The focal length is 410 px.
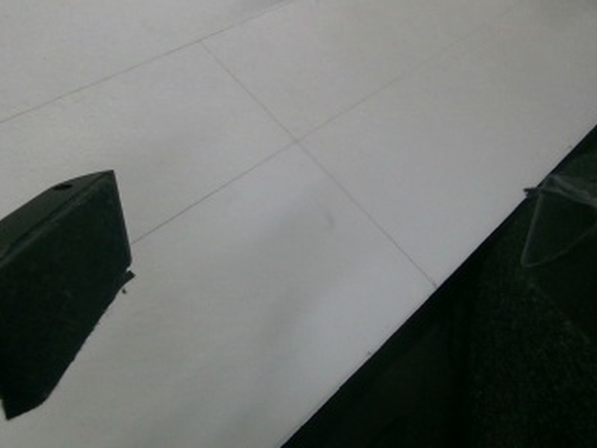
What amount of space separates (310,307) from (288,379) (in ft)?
0.11

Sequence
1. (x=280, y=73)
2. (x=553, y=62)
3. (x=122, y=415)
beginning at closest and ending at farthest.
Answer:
(x=122, y=415) < (x=280, y=73) < (x=553, y=62)

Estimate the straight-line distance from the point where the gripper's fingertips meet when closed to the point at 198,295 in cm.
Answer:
9.3

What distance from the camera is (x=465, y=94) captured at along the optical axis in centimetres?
27.0

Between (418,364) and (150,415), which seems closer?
(150,415)

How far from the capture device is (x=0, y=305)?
59mm

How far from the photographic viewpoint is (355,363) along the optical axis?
17.8cm

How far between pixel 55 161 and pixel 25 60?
0.228ft

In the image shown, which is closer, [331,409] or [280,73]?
[331,409]

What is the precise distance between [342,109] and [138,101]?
0.12m

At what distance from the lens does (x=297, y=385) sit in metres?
0.17

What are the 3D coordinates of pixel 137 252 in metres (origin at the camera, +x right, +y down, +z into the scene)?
(-0.072, 0.013, 0.181)

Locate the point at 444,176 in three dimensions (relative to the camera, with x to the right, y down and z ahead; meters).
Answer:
(0.085, -0.028, 0.235)

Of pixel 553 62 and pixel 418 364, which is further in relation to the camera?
pixel 553 62

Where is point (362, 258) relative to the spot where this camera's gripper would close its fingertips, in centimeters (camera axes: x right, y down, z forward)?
(2.7, 2.2, 9.4)

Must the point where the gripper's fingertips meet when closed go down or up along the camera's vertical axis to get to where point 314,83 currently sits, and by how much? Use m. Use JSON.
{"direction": "up", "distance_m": 0.082}

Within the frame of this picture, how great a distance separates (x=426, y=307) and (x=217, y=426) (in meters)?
0.12

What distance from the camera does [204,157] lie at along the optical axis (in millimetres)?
210

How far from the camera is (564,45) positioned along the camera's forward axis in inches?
12.45

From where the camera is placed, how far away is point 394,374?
8.67 inches

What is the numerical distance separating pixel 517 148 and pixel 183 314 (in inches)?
8.81

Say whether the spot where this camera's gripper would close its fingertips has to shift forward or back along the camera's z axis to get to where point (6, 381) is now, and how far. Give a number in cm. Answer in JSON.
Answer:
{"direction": "back", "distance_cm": 4.5}

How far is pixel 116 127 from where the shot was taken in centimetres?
20.9

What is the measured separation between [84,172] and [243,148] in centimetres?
7.9

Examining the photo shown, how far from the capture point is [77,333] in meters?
0.08

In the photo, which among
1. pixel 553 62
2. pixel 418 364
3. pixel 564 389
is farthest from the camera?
pixel 553 62

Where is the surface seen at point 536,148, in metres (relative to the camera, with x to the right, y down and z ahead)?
(0.153, -0.049, 0.260)
